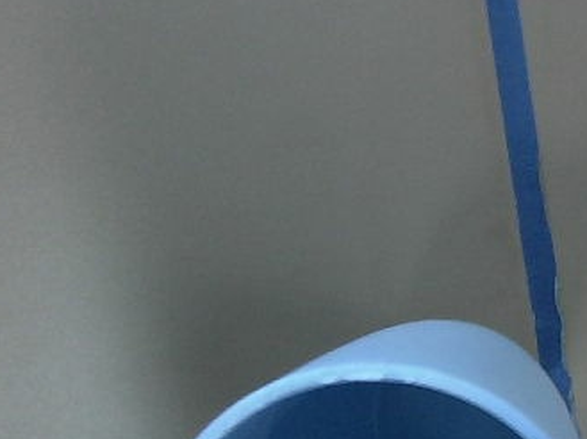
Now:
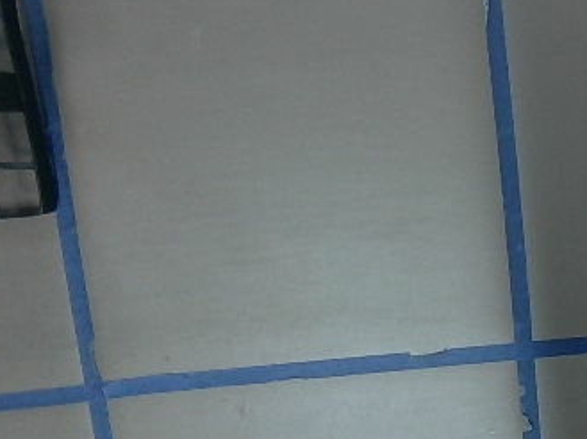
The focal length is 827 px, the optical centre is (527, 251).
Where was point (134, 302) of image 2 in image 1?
out of view
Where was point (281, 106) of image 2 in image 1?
out of view
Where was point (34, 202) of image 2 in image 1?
out of view
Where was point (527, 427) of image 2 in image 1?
out of view
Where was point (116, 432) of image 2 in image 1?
out of view
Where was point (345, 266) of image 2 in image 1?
out of view
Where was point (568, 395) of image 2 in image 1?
out of view
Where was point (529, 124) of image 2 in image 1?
out of view
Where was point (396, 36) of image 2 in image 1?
out of view
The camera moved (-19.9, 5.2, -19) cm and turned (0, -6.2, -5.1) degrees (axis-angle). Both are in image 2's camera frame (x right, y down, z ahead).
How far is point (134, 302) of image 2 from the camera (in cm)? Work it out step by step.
In image 1: out of view, so can't triangulate
Depth by eye: about 45.5 cm
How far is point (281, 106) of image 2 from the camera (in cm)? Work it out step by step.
In image 1: out of view, so can't triangulate
Depth by eye: about 44.4 cm
